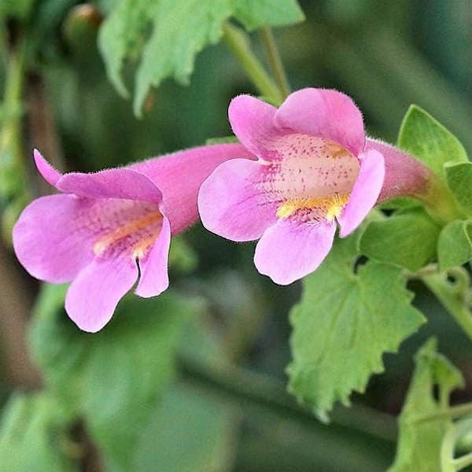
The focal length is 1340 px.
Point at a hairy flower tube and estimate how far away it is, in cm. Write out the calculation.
Pixel: (112, 229)
Edges: (35, 276), (237, 144)
Apparent size = √((237 − 35)² + (276 − 144)²) = 241 px
Physical size ≈ 5.1 cm
Depth = focal length × physical size ÷ apparent size = 1340 × 5.1 ÷ 241 = 28.4 cm
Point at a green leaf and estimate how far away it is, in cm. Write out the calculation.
Pixel: (346, 326)
Edges: (310, 403), (376, 262)
Apparent size = √((376 − 310)² + (403 − 262)²) = 156 px
Physical size ≈ 3.7 cm
Depth = focal length × physical size ÷ apparent size = 1340 × 3.7 ÷ 156 = 31.8 cm
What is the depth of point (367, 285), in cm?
31.1
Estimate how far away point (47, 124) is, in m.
0.432
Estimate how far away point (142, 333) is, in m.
0.446
